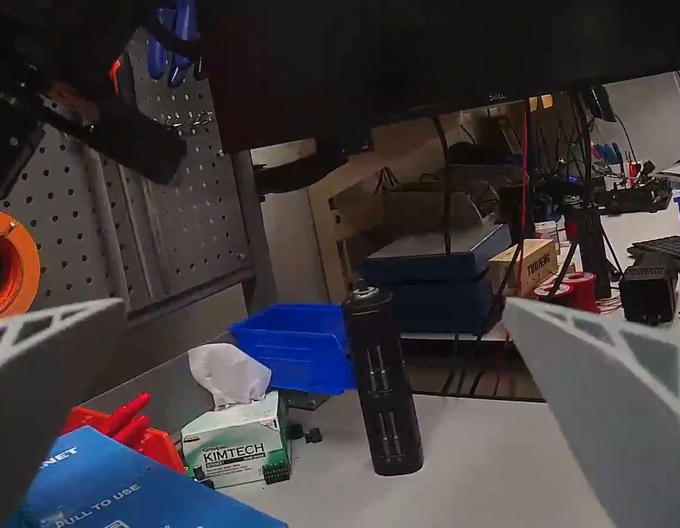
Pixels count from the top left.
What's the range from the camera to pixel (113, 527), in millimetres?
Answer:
233 millimetres.
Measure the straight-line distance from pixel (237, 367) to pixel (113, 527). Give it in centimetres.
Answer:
52.2 centimetres.
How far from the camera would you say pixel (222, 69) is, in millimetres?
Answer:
620 millimetres.
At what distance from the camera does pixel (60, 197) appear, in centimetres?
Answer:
61.4 centimetres.
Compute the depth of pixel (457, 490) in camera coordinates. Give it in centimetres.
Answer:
62.6 centimetres.
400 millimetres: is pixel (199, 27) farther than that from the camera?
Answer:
Yes.
